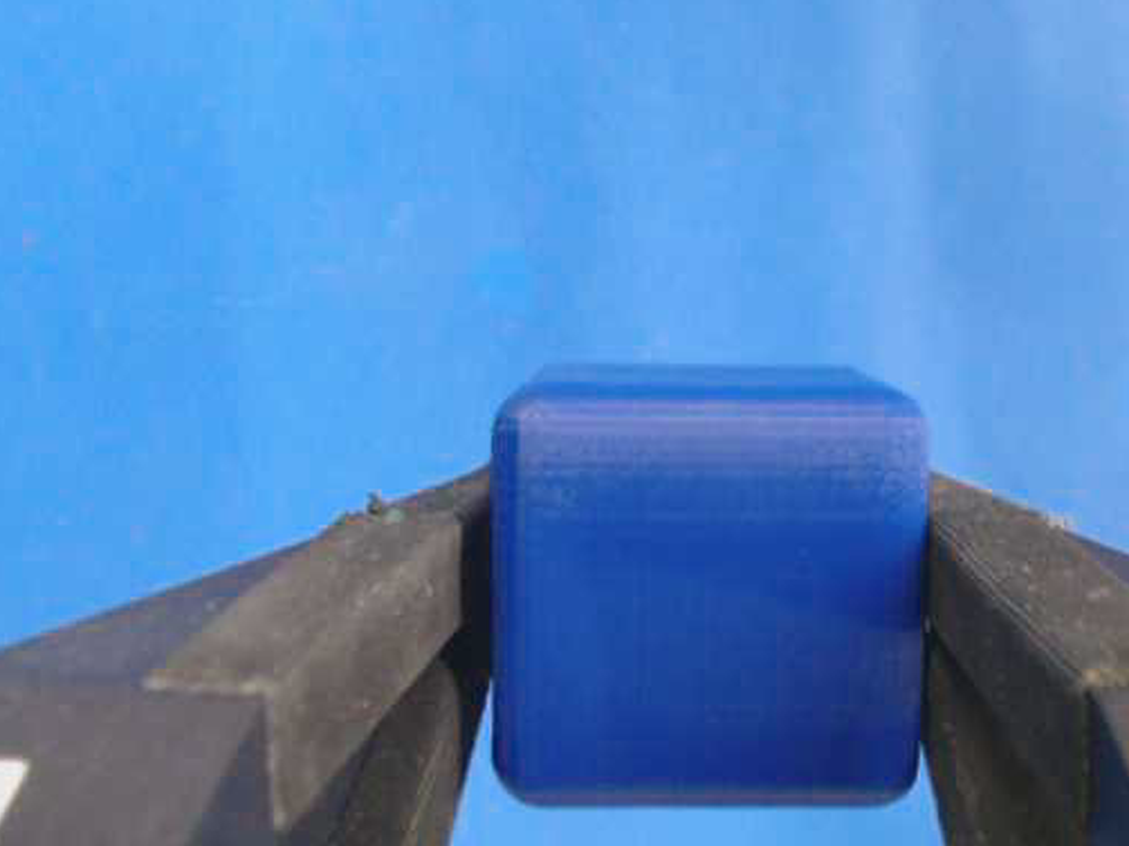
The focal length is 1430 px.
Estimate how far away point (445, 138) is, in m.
0.264
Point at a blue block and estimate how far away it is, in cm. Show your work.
Location: (708, 586)
Endpoints: (492, 584), (921, 584)
Span in pixels = 921 - 492 = 429 px
Actual span ≈ 3.9 cm
Distance = focal length · actual span / span in pixels = 1430 · 3.9 / 429 = 13.0 cm
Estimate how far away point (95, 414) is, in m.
0.267
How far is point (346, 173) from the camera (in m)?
0.264
